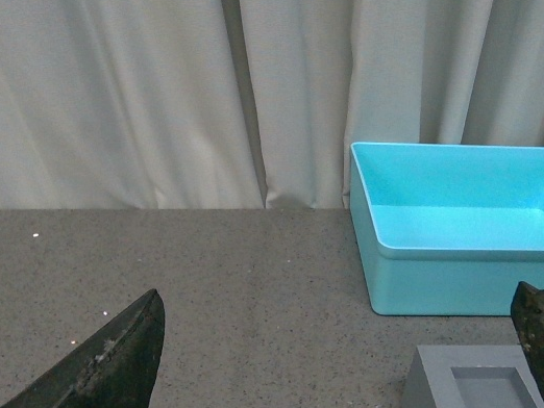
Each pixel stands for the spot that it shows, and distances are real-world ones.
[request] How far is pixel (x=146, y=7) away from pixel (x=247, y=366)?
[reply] roughly 41.8 cm
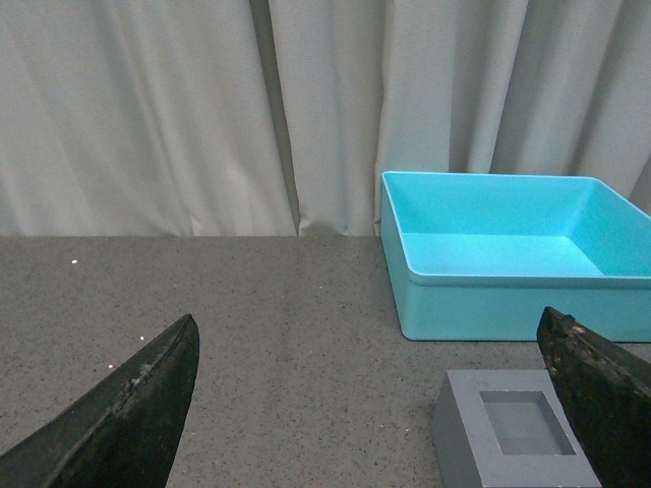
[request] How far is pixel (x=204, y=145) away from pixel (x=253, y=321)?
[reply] roughly 25.6 cm
